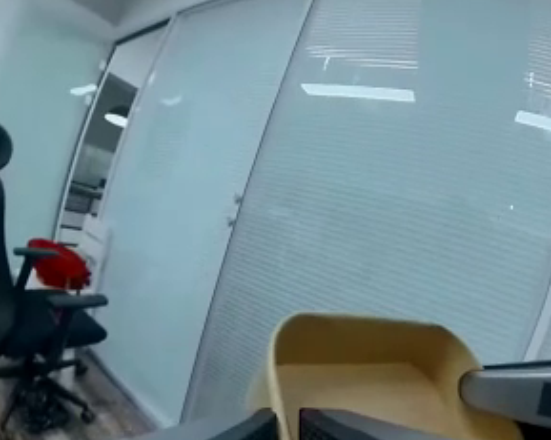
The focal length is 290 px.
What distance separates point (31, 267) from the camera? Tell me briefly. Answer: 1.180 metres.
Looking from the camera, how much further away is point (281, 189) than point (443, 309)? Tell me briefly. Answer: 0.345 metres behind.
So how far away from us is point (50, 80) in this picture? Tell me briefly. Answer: 1.978 metres.
